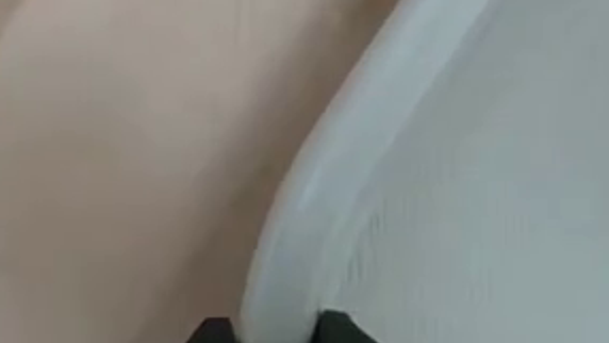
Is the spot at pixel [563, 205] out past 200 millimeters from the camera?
no
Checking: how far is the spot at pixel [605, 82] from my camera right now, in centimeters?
12.4 centimeters
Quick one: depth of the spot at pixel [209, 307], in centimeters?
11.7 centimeters
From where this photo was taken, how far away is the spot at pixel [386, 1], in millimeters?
127 millimeters
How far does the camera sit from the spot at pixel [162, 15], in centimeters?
11.4 centimeters
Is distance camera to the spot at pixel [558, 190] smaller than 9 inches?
yes
